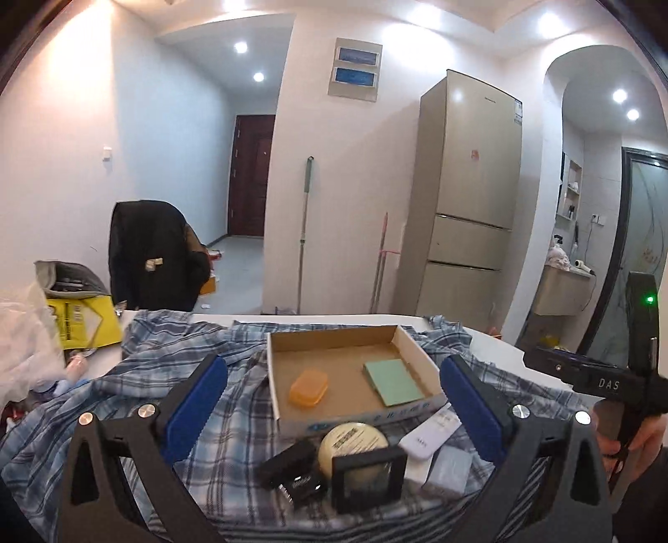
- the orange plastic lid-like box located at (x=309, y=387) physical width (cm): 4.4
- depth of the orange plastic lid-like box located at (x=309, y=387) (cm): 32.9
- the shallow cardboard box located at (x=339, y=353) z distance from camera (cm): 43.4
